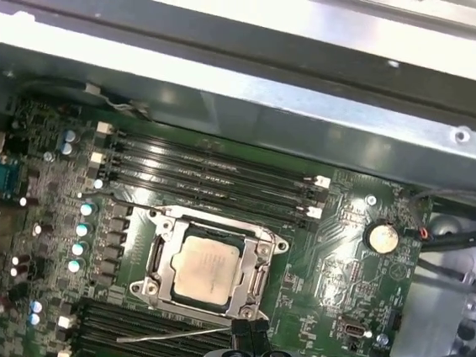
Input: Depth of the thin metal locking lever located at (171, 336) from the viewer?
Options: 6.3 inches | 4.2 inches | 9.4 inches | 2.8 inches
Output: 9.4 inches
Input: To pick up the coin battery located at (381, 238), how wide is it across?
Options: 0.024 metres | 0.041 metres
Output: 0.024 metres
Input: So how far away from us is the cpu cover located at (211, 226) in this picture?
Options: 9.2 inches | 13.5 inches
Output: 9.2 inches
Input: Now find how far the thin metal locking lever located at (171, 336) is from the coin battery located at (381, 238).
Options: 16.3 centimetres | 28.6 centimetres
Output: 16.3 centimetres
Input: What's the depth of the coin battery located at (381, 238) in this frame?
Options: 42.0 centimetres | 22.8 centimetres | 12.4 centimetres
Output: 22.8 centimetres
